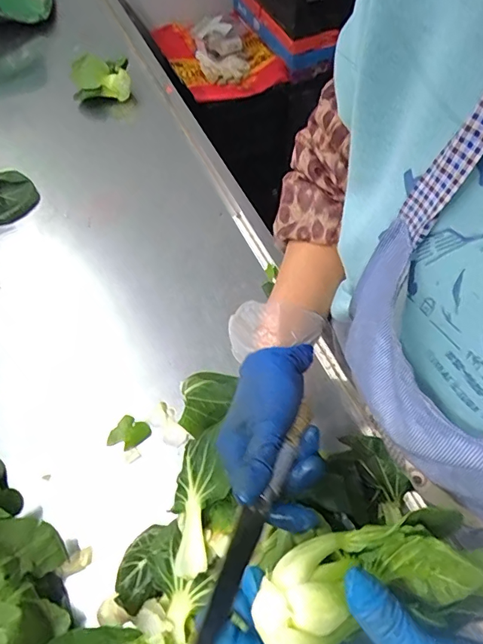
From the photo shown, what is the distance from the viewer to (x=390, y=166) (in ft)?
0.912

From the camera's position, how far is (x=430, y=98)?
0.235 meters

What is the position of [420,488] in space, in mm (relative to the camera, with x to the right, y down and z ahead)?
(147, 137, 377)

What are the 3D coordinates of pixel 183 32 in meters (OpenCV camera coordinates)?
(-0.159, -0.792, 1.255)

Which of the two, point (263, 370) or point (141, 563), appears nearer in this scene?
point (263, 370)

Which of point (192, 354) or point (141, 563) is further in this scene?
point (192, 354)

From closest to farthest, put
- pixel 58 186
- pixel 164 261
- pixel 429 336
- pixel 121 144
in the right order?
pixel 429 336 → pixel 164 261 → pixel 58 186 → pixel 121 144

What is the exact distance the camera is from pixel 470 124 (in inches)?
8.28

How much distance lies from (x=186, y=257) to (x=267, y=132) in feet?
3.172

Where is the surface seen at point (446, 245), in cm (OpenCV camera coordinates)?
(10.8, -4.0, 24.2)

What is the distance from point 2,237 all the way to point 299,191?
46.5cm

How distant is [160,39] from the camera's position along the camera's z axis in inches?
45.69

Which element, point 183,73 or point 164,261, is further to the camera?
point 183,73

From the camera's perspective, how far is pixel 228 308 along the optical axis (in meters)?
0.575

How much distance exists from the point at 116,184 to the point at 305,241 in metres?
0.520

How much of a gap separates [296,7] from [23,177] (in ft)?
2.368

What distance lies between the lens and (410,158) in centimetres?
25.6

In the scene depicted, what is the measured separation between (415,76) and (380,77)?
0.025 meters

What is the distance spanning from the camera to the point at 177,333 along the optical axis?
1.849 ft

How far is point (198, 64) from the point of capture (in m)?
1.218

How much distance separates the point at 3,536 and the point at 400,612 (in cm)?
31.9

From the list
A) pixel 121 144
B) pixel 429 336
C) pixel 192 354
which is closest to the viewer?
pixel 429 336

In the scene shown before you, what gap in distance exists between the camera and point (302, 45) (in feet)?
3.708
